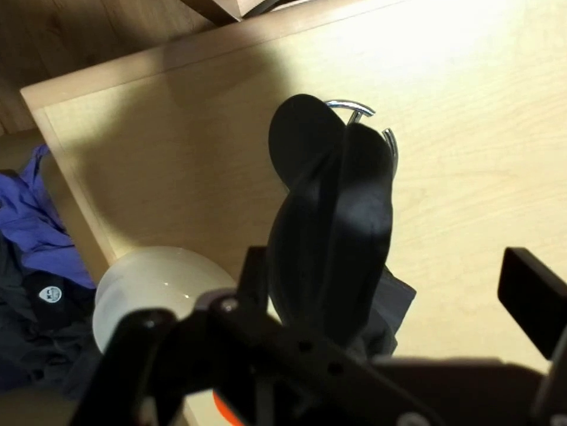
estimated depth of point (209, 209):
51.8 cm.
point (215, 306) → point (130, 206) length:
44.4 cm.
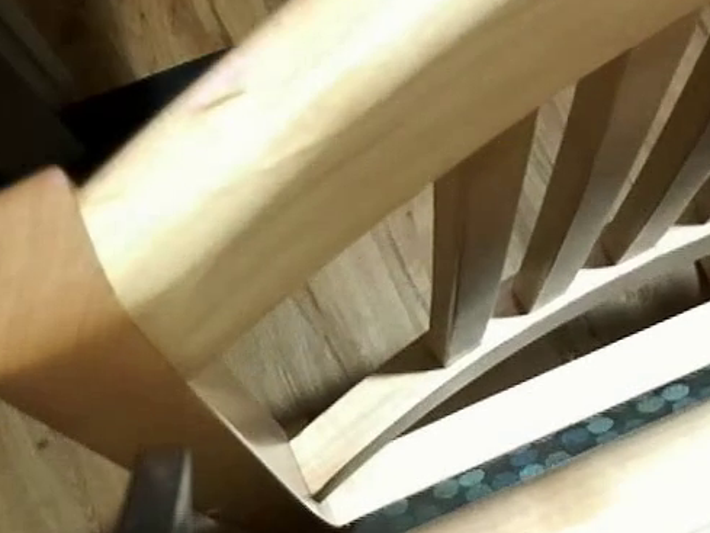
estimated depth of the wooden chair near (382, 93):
17.6 cm.
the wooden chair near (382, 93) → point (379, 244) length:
89.9 cm.
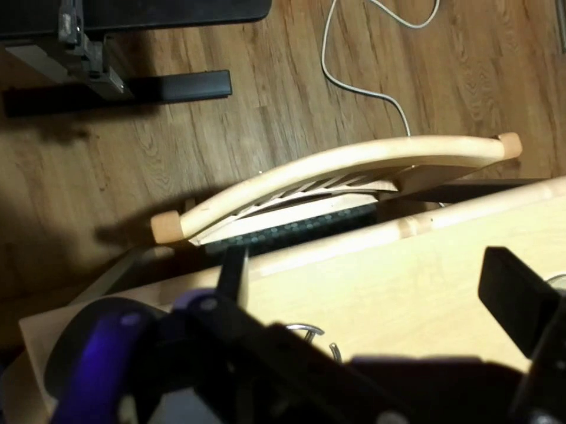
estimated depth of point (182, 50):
129.5 cm.
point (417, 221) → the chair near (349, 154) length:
20.1 cm.
